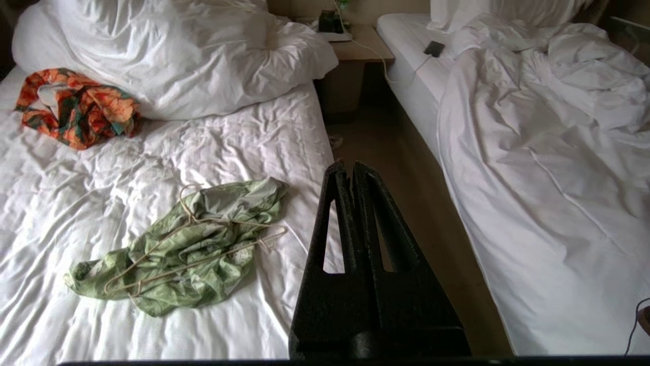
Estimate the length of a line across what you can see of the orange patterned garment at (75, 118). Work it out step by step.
Physical size ≈ 23.5 cm
Edges: (65, 145), (91, 78)
Apparent size = sqrt((91 - 65)^2 + (145 - 78)^2) = 72 px
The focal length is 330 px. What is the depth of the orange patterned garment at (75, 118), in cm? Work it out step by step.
Distance = focal length * physical size / apparent size = 330 * 23.5 / 72 = 107.7 cm
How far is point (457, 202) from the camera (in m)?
1.201
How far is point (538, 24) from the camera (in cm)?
173.1
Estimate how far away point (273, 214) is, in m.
0.856
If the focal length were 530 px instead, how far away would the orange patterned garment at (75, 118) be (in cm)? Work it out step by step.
Distance = focal length * physical size / apparent size = 530 * 23.5 / 72 = 173.0 cm
